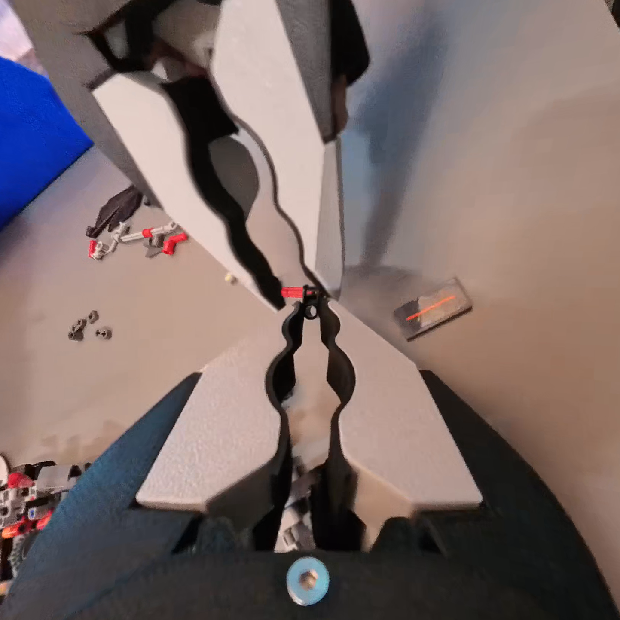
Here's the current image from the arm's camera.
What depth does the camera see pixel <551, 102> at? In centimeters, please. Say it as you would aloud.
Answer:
Seventeen centimetres.
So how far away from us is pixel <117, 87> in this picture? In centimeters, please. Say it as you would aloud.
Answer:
Twelve centimetres.
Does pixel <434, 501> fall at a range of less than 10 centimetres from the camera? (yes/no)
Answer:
Yes.
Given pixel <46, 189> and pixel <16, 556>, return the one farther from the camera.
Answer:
Pixel <46, 189>.
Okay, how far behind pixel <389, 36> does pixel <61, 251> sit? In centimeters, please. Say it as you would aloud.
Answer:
Eleven centimetres.
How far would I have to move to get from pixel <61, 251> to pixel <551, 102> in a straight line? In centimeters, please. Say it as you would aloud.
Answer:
Thirty-eight centimetres.
